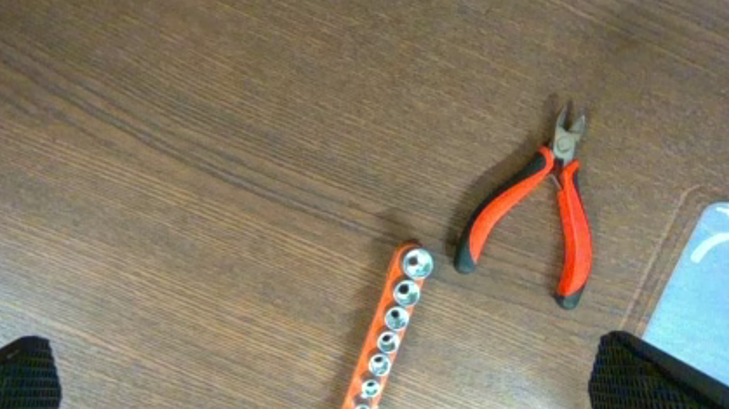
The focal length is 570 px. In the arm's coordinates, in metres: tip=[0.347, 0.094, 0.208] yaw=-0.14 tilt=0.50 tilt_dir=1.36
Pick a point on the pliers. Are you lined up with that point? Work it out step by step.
Pliers: pixel (554, 160)
Going straight down, the gripper lands at: (312, 243)
Gap right in the picture ~ 0.134 m
Gap up in the picture ~ 0.047 m
Picture right, in the arm's axes = (cos(yaw), sin(yaw)) = (cos(-0.14), sin(-0.14)) = (0.990, -0.140)
Picture up, in the arm's axes = (-sin(yaw), cos(yaw)) = (0.140, 0.990)
Move = gap right * picture right + gap up * picture up = 0.134 * (0.990, -0.140) + 0.047 * (0.140, 0.990) = (0.139, 0.028) m
Target = tip + move = (0.347, 0.094) + (0.139, 0.028) = (0.486, 0.122) m
Distance to move = sqrt(0.139**2 + 0.028**2) = 0.142 m
Lined up (within 0.02 m)? 0.142 >= 0.02, so no
